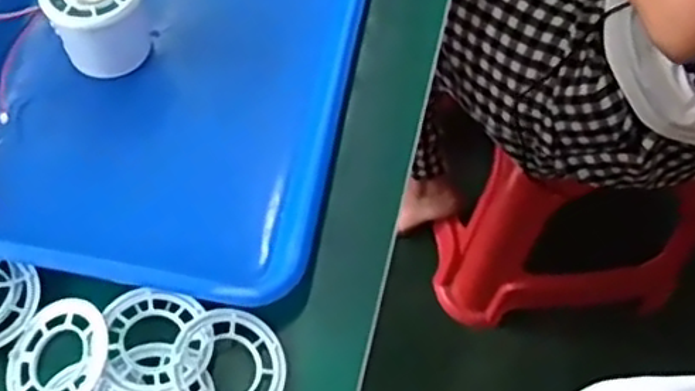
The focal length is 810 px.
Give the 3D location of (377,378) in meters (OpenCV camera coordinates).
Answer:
(0.042, 0.254, 1.140)

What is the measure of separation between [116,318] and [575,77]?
20.44 inches

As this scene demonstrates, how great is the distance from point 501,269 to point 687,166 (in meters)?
0.39

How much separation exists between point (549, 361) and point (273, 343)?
91.7cm

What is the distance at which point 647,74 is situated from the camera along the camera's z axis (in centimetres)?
70.2

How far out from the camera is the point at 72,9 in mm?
446

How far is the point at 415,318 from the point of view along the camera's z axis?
1.22 meters

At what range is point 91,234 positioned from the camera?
44.7 centimetres

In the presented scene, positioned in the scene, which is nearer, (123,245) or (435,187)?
(123,245)

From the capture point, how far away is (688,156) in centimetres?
77.9

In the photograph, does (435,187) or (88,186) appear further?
(435,187)

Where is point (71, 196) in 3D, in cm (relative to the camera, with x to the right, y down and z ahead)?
(-15.7, 0.0, 46.1)

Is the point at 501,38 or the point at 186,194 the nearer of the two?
the point at 186,194

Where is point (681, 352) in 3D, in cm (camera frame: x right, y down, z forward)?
(51.8, 24.2, 126.3)

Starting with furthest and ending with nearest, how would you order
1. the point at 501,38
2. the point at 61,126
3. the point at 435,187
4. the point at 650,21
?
1. the point at 435,187
2. the point at 501,38
3. the point at 650,21
4. the point at 61,126

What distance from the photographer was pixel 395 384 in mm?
1155

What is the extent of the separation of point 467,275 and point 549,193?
28.5 centimetres

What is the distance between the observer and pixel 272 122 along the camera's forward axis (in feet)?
1.59

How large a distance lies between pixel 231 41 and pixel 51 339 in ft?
0.70

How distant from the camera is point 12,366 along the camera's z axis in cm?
40.8

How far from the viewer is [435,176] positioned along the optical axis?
3.696 ft

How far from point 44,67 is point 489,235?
2.404ft

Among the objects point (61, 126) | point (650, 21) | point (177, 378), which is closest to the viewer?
point (177, 378)
